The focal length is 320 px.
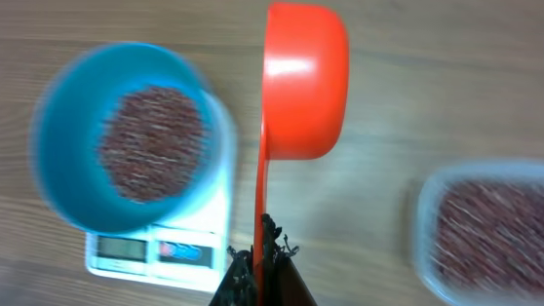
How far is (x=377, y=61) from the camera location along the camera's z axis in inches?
13.68

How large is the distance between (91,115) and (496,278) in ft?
1.348

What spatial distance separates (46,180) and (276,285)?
0.283m

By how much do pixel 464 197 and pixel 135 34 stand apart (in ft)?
1.341

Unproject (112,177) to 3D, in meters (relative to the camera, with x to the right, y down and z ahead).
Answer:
(-0.161, 0.025, 0.318)

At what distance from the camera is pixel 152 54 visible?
0.924ft

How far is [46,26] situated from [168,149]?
0.908 ft

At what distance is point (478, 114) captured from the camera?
1.066 feet

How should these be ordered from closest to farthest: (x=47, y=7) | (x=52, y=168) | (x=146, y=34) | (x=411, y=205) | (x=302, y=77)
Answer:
(x=302, y=77) < (x=52, y=168) < (x=411, y=205) < (x=146, y=34) < (x=47, y=7)

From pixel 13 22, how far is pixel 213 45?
0.951 feet

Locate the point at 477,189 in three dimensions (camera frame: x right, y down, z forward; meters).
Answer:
(0.183, 0.033, 0.281)

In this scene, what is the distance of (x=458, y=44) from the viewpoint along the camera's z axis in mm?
338

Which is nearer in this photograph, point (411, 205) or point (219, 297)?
point (219, 297)

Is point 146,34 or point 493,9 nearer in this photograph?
point 493,9

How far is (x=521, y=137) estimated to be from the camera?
1.038 feet

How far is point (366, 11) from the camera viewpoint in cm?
35.8

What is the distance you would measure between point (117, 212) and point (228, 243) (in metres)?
0.116

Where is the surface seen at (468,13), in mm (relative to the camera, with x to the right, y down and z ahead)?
(214, -152, 341)

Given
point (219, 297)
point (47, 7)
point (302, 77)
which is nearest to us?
point (219, 297)

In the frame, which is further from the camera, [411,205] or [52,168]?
[411,205]

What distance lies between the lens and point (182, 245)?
1.082 ft

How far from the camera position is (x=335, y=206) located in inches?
13.10

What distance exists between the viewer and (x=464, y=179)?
0.883 ft
